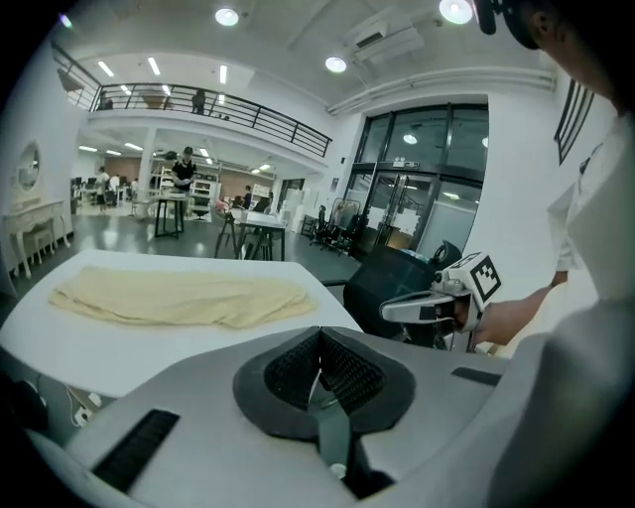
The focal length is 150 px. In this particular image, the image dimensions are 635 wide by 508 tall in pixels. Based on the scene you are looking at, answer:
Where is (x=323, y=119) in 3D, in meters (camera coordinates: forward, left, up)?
(4.366, -0.191, 4.805)

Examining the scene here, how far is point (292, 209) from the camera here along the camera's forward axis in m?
5.885

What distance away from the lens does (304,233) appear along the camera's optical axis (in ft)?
17.931

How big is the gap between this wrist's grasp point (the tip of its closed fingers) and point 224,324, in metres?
0.362

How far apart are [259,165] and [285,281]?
6.757 m

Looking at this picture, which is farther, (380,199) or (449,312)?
(380,199)

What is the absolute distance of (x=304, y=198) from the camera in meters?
5.271

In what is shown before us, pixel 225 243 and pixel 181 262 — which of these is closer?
pixel 181 262

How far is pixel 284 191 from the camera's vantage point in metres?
6.801

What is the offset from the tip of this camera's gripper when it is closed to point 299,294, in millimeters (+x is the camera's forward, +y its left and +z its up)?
(431, 80, -102)

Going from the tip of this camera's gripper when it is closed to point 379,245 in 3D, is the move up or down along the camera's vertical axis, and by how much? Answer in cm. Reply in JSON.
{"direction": "up", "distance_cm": 10.1}

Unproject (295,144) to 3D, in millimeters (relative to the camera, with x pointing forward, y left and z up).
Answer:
(4184, 753, 3478)

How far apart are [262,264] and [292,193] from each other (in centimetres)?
596.6

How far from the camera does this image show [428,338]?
0.196 m

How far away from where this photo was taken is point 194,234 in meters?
2.665

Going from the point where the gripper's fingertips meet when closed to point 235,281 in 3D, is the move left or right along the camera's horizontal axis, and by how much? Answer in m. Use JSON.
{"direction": "left", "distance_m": 0.323}

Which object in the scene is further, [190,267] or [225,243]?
[225,243]

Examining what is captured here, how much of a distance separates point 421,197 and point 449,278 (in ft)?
11.412

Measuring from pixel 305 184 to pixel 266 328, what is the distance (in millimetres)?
6512

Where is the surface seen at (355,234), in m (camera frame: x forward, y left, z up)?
(4.132, -1.043, 0.500)

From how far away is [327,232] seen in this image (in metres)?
4.325

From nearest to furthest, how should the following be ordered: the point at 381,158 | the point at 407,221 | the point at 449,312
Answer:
the point at 449,312 → the point at 407,221 → the point at 381,158

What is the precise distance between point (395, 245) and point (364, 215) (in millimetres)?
1222

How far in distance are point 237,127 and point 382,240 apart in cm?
485.8

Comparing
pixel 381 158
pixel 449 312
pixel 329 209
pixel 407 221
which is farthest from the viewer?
pixel 329 209

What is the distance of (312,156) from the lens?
14.784 feet

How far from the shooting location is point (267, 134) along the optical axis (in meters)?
3.526
